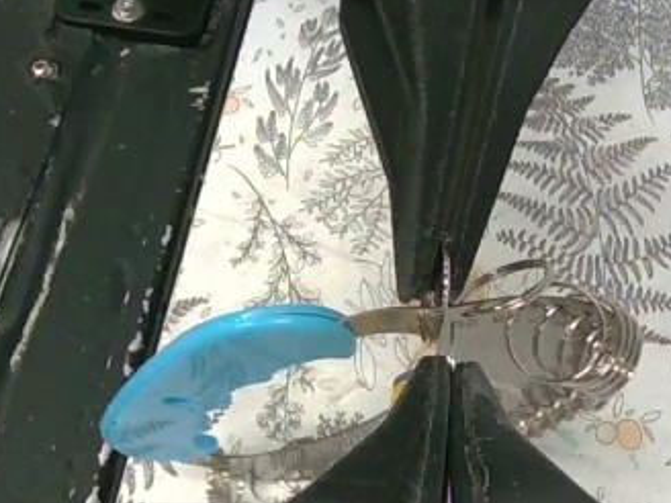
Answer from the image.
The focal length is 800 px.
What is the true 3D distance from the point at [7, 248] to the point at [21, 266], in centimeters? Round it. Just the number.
1
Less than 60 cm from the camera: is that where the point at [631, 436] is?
yes
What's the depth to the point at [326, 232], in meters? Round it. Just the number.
0.36
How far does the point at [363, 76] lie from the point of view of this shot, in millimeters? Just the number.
193
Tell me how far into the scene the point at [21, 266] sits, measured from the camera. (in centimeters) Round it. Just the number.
35
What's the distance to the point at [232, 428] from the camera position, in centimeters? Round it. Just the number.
32
